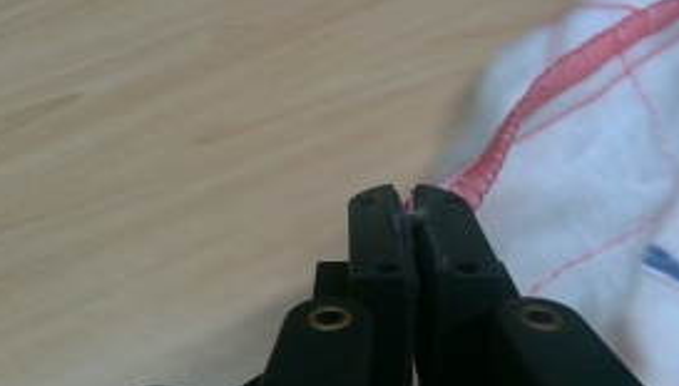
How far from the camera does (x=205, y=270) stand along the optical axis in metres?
0.186

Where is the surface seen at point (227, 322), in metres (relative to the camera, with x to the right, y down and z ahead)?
(-0.036, 0.042, 0.174)

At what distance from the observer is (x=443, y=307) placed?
0.248 ft

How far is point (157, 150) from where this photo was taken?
21.9 centimetres

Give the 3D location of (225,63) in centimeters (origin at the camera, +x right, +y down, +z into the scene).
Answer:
(-5.2, -5.8, 24.9)

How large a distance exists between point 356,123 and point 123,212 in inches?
3.81

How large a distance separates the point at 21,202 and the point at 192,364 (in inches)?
3.92

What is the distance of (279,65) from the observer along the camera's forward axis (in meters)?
0.246

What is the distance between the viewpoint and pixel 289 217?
19.7 cm

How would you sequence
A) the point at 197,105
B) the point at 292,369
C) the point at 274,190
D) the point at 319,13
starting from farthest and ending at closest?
1. the point at 319,13
2. the point at 197,105
3. the point at 274,190
4. the point at 292,369

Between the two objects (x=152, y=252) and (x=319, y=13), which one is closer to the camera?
(x=152, y=252)

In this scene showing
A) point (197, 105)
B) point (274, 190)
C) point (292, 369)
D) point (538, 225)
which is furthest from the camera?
point (197, 105)

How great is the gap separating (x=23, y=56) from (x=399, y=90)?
0.586ft

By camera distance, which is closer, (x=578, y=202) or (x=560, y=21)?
(x=578, y=202)

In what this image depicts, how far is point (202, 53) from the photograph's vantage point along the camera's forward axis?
0.254m

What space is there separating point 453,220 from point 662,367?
0.364ft

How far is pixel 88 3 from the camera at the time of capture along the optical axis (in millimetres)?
284

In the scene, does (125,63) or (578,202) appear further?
(125,63)

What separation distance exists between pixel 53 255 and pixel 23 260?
1.0 cm

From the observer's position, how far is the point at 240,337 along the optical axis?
6.71 inches

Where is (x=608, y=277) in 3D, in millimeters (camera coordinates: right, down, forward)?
(87, 27, 171)

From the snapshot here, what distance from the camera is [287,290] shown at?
0.179 metres

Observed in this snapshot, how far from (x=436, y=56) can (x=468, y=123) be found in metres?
0.043
